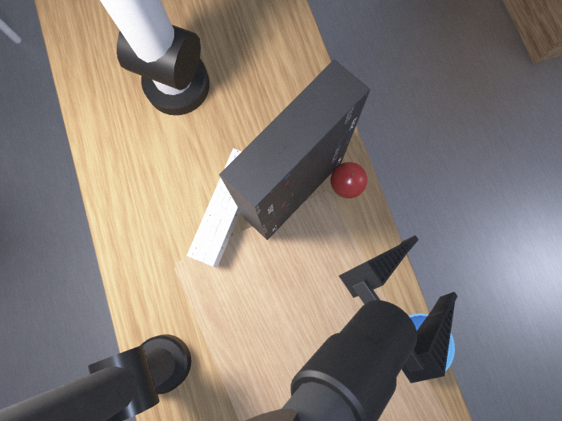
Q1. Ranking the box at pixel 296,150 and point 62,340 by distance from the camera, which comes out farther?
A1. Looks like point 62,340.

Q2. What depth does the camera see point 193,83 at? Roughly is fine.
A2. The camera is 74 centimetres from point 193,83.

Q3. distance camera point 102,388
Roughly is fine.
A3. 42 centimetres.

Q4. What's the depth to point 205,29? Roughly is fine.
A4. Roughly 80 centimetres from the viewpoint.

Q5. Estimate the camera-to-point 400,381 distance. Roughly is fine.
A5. The depth is 68 centimetres.

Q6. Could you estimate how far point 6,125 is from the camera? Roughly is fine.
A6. Looks like 156 centimetres.

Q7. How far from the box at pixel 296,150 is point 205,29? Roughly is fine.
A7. 46 centimetres or so.

